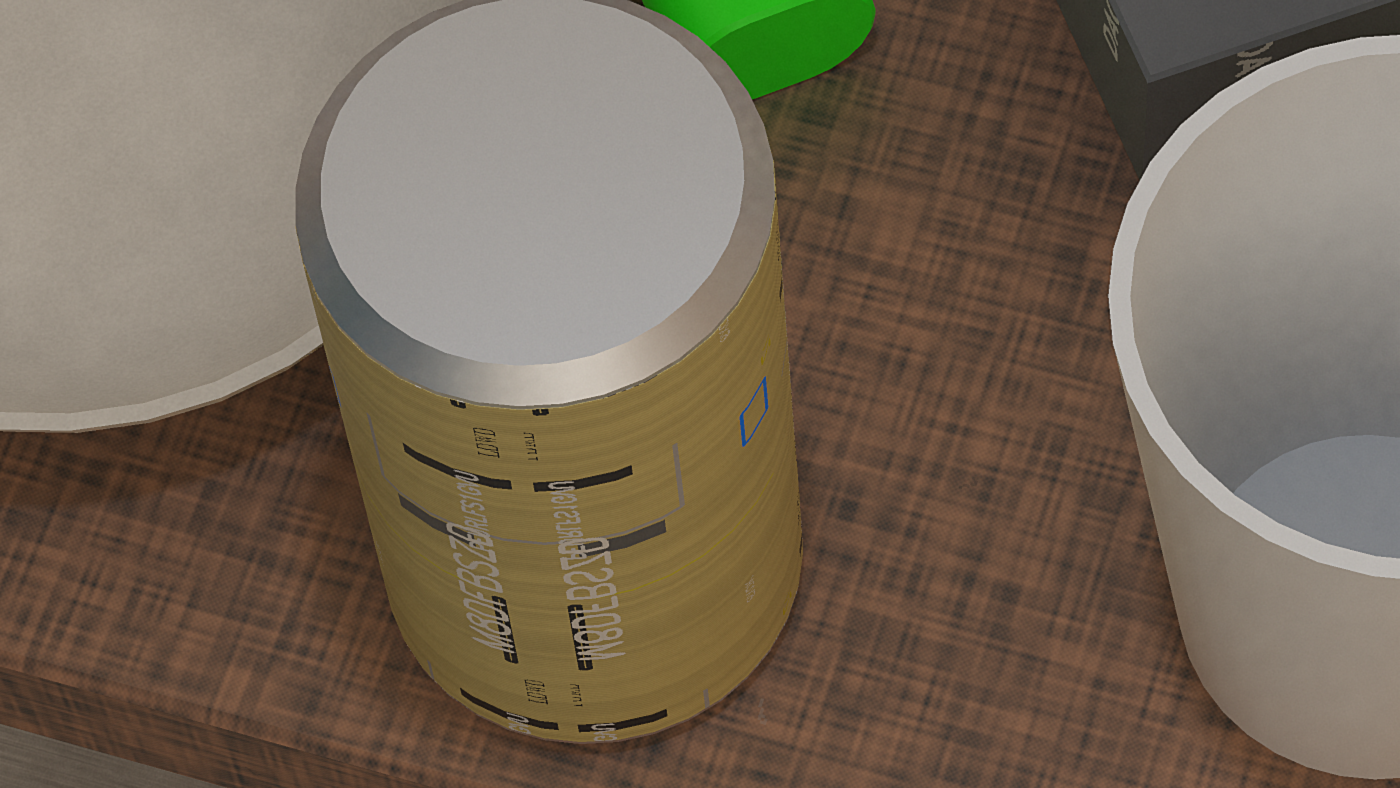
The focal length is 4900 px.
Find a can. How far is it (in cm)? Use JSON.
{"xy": [561, 358], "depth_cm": 65.4}
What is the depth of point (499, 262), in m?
0.66
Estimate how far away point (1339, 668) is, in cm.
70.2
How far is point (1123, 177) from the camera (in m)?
0.80
